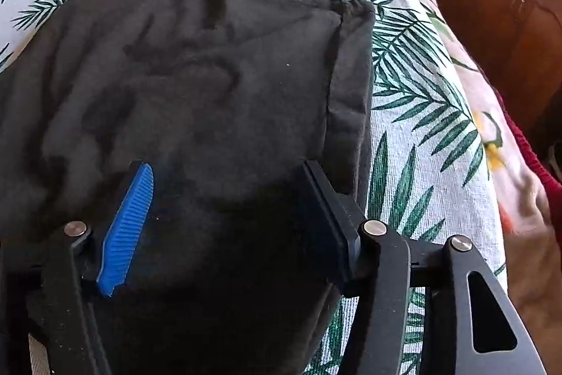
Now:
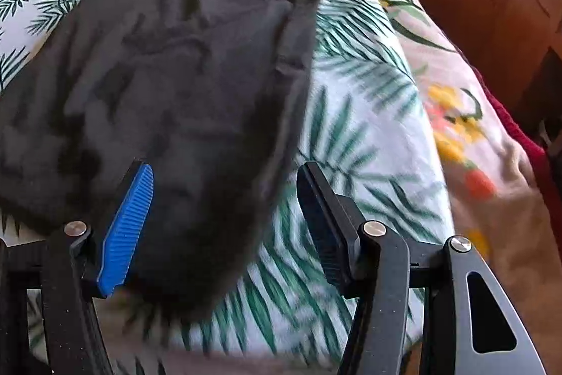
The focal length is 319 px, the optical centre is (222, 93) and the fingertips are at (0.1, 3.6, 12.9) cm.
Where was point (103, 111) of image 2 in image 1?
[93, 151]
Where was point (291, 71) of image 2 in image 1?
[345, 110]
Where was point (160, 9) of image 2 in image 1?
[175, 9]
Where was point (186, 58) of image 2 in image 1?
[207, 83]
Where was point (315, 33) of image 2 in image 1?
[371, 59]
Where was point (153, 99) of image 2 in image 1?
[160, 134]
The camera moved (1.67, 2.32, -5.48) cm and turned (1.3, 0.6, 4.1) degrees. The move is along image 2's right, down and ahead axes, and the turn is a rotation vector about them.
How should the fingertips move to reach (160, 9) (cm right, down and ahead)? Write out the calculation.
Match in image 1: (175, 9)
Lens distortion: too large to triangulate
Estimated depth ~ 26.7 cm
Right of the camera ~ -5.4 cm
Down from the camera ~ -7.2 cm
From the fingertips = (right, down, depth) - fingertips = (-5.4, -7.2, 26.7) - (0.1, 3.6, 12.9) = (-5.5, -10.8, 13.8) cm
If I closed now, would that point be between the fingertips? no
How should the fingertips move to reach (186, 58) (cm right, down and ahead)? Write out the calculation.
Match in image 1: (207, 83)
Lens distortion: small
Corrected for the turn = (207, 83) rotated by (-1.3, -0.6, -4.1) degrees = (203, 91)
Parallax in y = 91 - 58 = 33 px
Pixels from centre = 91 - 93 = -2 px
Depth = (focal length * move down - pixels from centre * move ahead) / parallax = (319 * 2.32 - (-2) * (-5.48)) / 33 = (740.08 - 10.96) / 33 = 729.12 / 33 = 22.1 cm
Right of the camera = (x - centre x) * depth / focal length = (186 - 222) * 22.1 / 319 = -2.5 cm
Down from the camera = (y - centre y) * depth / focal length = (58 - 93) * 22.1 / 319 = -2.4 cm
From the fingertips = (right, down, depth) - fingertips = (-2.5, -2.4, 22.1) - (0.1, 3.6, 12.9) = (-2.6, -6.0, 9.2) cm
If I closed now, would that point be between the fingertips? no
